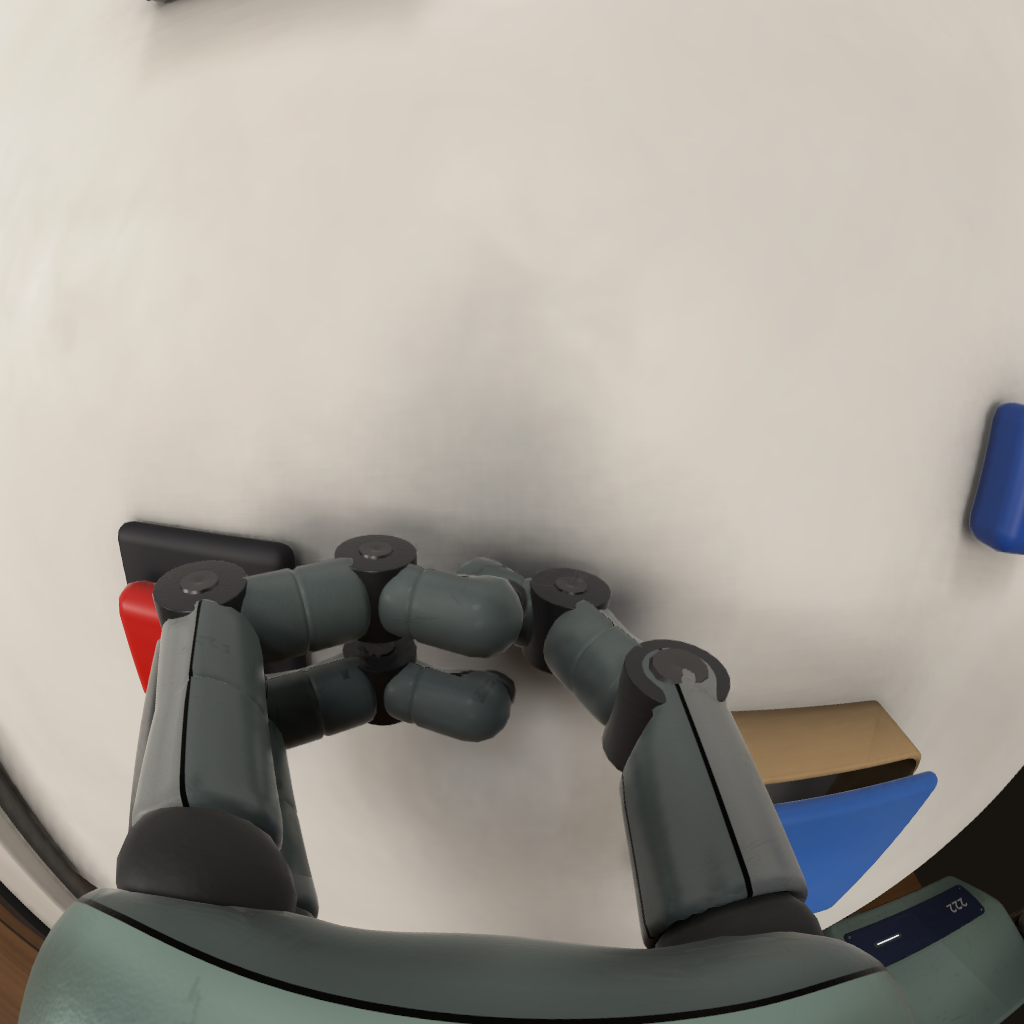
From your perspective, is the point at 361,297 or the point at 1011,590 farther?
the point at 1011,590

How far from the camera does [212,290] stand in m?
0.10

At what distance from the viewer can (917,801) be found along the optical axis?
0.338 ft

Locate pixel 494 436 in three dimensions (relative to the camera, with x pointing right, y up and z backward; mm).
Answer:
(-4, 18, -115)

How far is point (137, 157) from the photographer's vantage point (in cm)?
8.8

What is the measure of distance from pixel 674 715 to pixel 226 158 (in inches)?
6.43

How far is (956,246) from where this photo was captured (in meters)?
0.09

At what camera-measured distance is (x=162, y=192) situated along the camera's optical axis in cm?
9.3

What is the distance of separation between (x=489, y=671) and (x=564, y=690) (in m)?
0.05

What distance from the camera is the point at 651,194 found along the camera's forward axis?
0.10 m

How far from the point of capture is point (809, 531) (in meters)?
0.12

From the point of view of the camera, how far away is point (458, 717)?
0.293 ft

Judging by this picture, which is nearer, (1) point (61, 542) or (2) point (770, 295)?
(2) point (770, 295)

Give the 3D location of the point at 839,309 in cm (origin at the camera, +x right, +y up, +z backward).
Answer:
(8.7, 5.4, -10.2)

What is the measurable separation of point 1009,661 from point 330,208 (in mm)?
325

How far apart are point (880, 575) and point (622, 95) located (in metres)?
0.16

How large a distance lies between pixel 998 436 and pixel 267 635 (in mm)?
206

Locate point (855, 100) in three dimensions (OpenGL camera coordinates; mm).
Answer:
(99, 119, -80)

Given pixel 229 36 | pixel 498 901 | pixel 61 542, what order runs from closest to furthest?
pixel 229 36 < pixel 61 542 < pixel 498 901

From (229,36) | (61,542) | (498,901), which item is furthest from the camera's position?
(498,901)

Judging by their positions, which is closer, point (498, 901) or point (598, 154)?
point (598, 154)

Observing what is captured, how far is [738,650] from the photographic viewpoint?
0.13 metres

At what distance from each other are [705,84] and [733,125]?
0.01 metres
